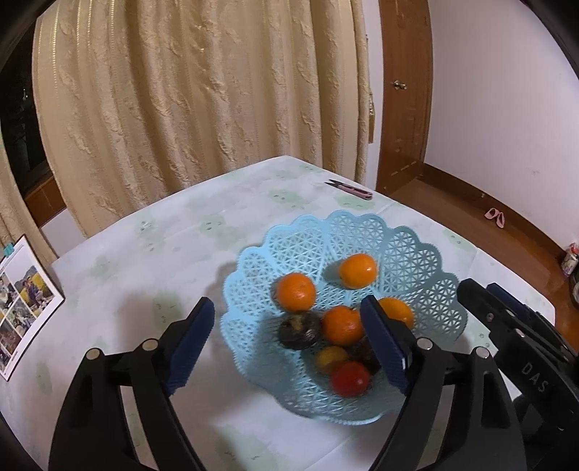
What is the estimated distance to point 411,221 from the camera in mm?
320

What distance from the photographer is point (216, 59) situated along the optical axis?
1.371 feet

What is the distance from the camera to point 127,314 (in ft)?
0.729

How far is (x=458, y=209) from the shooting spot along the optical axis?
1.624m

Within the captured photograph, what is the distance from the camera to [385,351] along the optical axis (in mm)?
77

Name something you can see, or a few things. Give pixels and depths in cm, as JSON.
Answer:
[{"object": "basket", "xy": [416, 254], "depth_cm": 21.1}, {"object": "small yellow fruit", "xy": [331, 359], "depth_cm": 15.6}, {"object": "tomato", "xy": [350, 379], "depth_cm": 13.0}, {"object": "desk", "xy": [145, 261], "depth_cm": 29.5}, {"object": "dark fruit", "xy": [299, 330], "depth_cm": 17.0}]

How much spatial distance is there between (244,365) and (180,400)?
96mm

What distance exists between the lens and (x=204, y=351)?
0.627ft

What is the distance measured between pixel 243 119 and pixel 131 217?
0.508 m

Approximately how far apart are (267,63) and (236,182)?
459 mm

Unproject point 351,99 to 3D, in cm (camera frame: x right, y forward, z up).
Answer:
(26.4, 75.6, 57.2)

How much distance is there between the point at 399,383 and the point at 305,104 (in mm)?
846

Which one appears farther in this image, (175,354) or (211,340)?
(211,340)

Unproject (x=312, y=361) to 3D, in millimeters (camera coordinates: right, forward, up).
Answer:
(22, 173, -106)

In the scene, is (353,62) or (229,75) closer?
(229,75)

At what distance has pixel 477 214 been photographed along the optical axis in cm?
155.7

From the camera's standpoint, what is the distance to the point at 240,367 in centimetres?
12.9

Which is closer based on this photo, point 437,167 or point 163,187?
point 163,187
